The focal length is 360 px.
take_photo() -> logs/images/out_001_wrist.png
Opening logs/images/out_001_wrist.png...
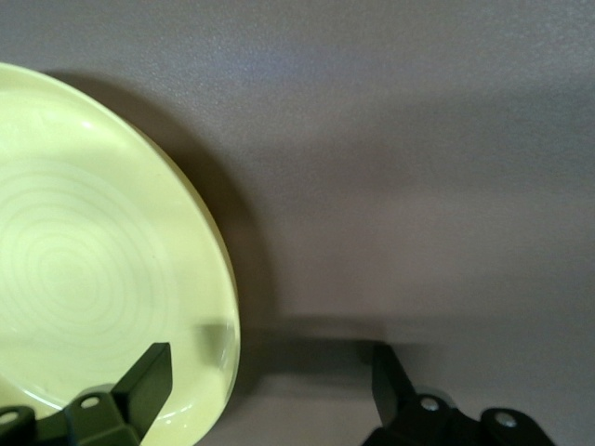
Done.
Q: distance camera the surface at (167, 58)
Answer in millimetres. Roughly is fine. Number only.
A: 125
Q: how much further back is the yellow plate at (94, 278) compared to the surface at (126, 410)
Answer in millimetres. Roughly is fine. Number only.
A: 42
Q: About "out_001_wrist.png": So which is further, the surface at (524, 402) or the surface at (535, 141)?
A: surface at (524, 402)
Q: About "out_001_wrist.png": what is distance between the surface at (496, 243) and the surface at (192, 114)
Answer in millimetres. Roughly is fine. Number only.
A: 116
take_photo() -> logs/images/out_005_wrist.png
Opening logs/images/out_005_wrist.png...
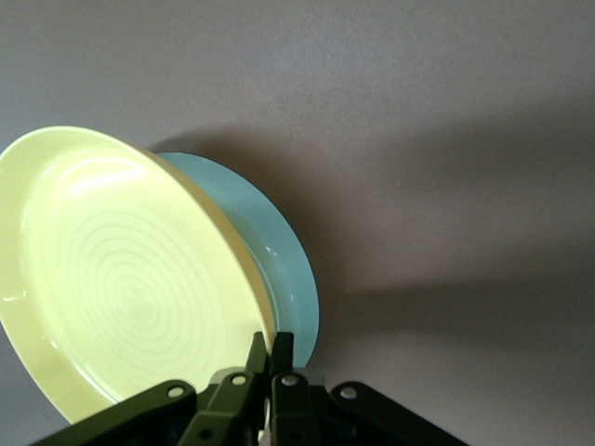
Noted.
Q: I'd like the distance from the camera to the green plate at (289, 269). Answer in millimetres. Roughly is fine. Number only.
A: 192
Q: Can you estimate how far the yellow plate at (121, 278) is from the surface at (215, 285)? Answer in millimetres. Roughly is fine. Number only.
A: 64
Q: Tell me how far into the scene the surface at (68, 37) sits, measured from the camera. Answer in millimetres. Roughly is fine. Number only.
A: 211
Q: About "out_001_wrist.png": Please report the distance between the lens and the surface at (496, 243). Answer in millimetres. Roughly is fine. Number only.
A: 123
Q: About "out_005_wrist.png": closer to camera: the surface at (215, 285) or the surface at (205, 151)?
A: surface at (215, 285)
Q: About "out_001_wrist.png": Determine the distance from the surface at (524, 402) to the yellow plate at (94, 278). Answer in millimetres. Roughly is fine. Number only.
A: 183
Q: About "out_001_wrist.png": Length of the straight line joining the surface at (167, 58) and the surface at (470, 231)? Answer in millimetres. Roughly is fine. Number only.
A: 121
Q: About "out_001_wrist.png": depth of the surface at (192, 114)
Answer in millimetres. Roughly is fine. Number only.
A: 129
